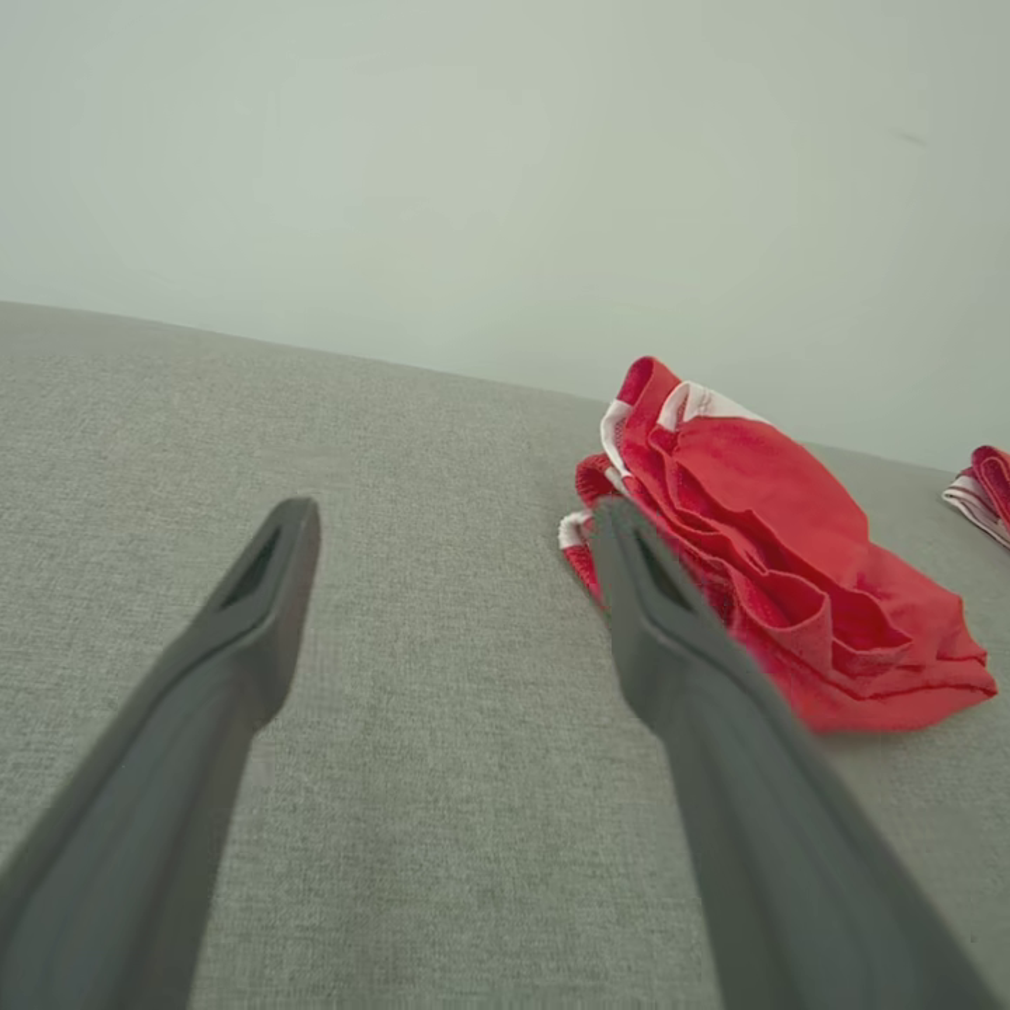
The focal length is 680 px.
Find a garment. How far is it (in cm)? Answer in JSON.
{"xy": [853, 629], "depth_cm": 21.9}
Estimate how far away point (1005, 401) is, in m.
0.644
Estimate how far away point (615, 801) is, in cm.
20.7
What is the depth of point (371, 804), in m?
0.187
